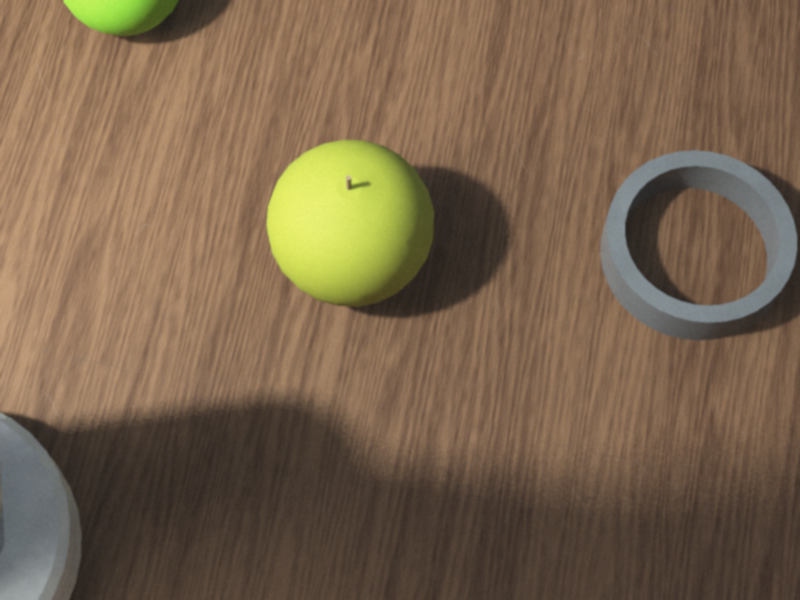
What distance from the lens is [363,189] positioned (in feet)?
2.179

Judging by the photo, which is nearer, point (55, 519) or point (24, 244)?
point (55, 519)

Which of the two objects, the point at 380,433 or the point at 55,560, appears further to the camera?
the point at 380,433

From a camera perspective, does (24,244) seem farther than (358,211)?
Yes

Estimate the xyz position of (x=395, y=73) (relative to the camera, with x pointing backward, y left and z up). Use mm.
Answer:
(-774, 2, 121)

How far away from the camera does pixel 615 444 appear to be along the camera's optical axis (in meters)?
0.696

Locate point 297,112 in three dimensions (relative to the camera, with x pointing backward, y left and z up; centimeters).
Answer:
(-76.4, 5.4, 9.9)

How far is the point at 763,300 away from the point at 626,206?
0.265ft

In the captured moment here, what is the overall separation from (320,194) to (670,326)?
18.5 centimetres

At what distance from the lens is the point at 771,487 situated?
688 mm

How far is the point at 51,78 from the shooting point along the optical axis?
77.1 cm

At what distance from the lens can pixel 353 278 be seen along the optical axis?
2.196 feet

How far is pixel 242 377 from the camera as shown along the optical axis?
707 millimetres

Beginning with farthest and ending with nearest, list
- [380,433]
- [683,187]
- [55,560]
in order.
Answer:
1. [683,187]
2. [380,433]
3. [55,560]

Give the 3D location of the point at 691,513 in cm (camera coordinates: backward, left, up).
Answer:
(-68.3, -13.8, -10.1)

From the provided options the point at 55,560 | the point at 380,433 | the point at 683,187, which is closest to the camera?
the point at 55,560

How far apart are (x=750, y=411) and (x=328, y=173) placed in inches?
9.25

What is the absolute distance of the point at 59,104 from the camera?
2.510 feet

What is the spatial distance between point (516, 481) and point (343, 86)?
23.3 centimetres

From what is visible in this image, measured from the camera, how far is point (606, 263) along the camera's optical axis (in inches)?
28.38

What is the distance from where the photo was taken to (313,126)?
2.498 ft

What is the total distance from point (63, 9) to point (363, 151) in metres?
0.218

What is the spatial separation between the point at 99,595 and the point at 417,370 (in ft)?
0.603
